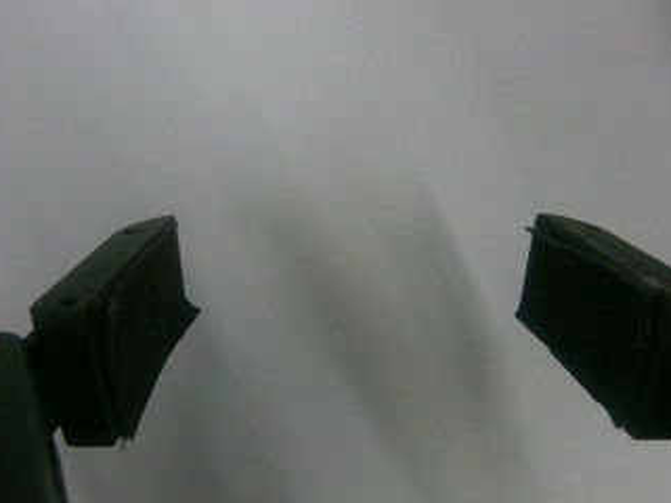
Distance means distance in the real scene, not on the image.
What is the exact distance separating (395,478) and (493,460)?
2.9 cm

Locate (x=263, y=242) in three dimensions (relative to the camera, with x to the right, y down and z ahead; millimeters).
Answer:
(-20, -3, 126)

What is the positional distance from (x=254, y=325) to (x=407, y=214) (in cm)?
5.3

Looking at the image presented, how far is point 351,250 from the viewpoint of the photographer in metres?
0.128

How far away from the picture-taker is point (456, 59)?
12.5 centimetres

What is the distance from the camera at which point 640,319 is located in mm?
70

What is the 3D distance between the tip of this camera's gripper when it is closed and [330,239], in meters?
0.018

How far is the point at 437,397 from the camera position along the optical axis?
5.20 inches

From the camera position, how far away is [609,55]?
128mm

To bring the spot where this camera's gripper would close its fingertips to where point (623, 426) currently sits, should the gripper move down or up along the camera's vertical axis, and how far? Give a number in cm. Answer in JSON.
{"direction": "down", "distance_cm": 2.2}

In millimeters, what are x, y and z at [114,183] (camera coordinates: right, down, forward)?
(-60, -19, 122)

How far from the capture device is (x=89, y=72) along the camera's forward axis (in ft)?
0.392

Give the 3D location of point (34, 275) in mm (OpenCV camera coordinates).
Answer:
(-84, 7, 123)

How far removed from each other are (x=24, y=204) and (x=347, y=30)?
0.328 feet

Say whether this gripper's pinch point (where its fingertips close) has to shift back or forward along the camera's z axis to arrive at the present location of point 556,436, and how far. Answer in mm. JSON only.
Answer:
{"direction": "forward", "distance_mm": 22}

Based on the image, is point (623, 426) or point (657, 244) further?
point (657, 244)

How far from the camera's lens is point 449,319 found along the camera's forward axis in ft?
0.429

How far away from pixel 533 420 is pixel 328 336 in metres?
0.065

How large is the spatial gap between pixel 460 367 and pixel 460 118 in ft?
0.231

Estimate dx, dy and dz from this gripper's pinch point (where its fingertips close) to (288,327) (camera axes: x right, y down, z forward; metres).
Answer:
(-0.018, 0.015, 0.016)

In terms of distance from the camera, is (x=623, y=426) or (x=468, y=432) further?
(x=468, y=432)

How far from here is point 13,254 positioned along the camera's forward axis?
122 millimetres

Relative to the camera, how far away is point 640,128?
0.130m

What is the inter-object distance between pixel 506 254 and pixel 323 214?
0.173ft
